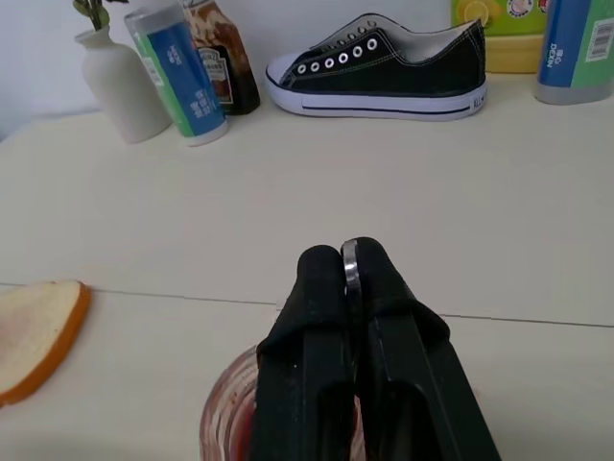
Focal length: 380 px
Q: How far into the scene is the toasted slice at pixel column 34, row 331, counting from the camera? Round it. Write numbers in words.
A: Twenty-seven centimetres
Q: For this image, determine the depth of point column 37, row 407. Round it. Write numbers in words.
A: Twenty-four centimetres
Q: What's the depth of point column 117, row 348 in this frame? Round it. Write numbers in words.
A: Twenty-six centimetres
Q: From the camera's viewpoint, is point column 170, row 441 closer in than point column 361, row 283?
A: No
Q: In terms of depth, which comes first from the camera: point column 221, row 268 or point column 569, row 310?
A: Point column 569, row 310
Q: Is point column 396, row 52 less than 60 centimetres away from where the picture was taken?
A: Yes
